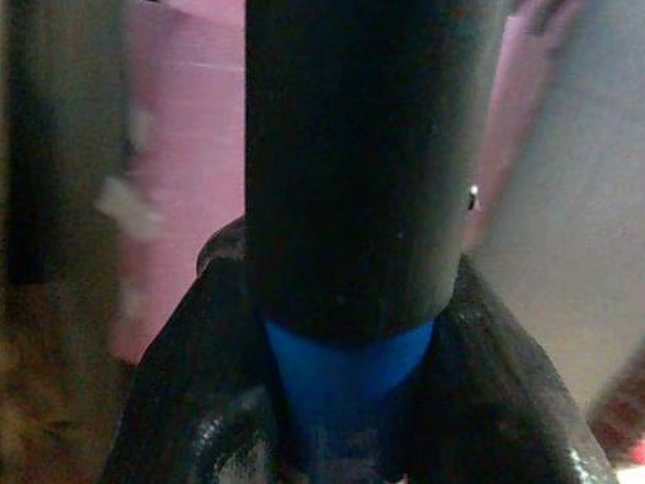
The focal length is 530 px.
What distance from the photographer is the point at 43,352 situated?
2.581 ft

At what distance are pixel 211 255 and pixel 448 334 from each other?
3.6 cm

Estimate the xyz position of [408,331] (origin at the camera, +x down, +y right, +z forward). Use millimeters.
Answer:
(10, 10, 60)

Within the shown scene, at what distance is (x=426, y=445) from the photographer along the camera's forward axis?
0.222 ft

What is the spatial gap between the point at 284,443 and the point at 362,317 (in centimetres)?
2.3

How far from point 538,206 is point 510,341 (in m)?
0.853

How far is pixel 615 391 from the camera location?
2.703 ft

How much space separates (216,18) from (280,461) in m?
0.326

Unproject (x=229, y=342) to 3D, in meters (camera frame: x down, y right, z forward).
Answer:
(0.011, -0.011, 0.061)

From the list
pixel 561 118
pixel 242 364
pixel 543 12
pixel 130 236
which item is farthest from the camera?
pixel 561 118

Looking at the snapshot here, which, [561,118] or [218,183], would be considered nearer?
[218,183]

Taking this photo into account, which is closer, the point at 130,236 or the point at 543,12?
the point at 130,236

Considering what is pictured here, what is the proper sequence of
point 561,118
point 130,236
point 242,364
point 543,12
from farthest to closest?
point 561,118, point 543,12, point 130,236, point 242,364

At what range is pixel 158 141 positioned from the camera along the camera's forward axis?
1.189 ft

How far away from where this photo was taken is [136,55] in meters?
0.328

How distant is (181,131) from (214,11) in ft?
0.279

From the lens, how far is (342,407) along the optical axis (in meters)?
0.063

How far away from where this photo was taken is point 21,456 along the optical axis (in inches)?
31.48

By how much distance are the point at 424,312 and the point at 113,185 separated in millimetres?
394

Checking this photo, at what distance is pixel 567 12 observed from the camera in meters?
0.591

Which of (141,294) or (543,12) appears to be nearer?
(141,294)

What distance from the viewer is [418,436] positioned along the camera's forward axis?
0.069 metres

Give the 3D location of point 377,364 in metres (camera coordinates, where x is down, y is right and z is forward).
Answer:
(0.014, 0.006, 0.061)
